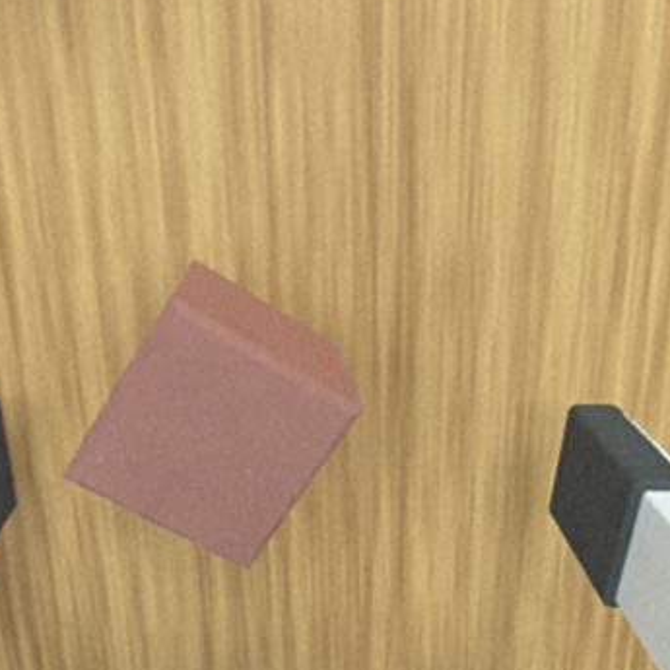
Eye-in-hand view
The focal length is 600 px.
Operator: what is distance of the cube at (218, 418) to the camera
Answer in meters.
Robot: about 0.090 meters
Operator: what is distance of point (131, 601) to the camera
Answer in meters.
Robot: about 0.137 meters
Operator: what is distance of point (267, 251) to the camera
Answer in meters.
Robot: about 0.117 meters
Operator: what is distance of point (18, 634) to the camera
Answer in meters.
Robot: about 0.136 meters
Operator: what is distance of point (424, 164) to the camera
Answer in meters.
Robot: about 0.116 meters
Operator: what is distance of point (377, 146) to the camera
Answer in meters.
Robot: about 0.114 meters
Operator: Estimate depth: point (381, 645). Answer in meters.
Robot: about 0.149 meters
